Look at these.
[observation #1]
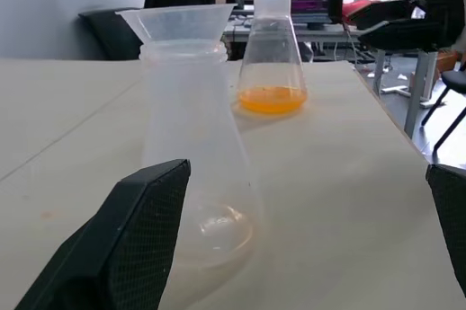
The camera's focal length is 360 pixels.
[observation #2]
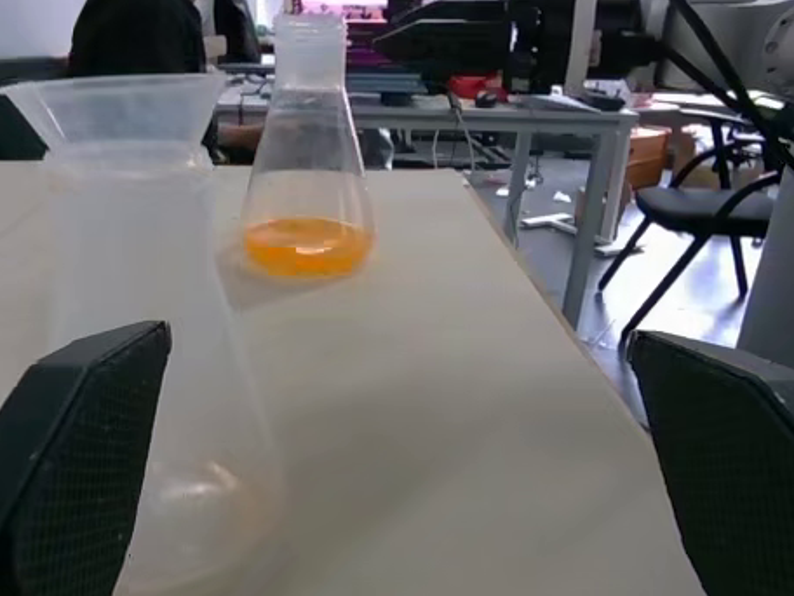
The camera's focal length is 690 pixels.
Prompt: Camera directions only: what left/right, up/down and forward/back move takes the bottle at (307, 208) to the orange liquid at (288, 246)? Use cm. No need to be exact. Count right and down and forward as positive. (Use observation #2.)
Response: [-1, 2, 2]

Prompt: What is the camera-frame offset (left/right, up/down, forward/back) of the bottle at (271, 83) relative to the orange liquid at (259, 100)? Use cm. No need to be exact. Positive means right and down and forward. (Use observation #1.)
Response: [2, -2, -2]

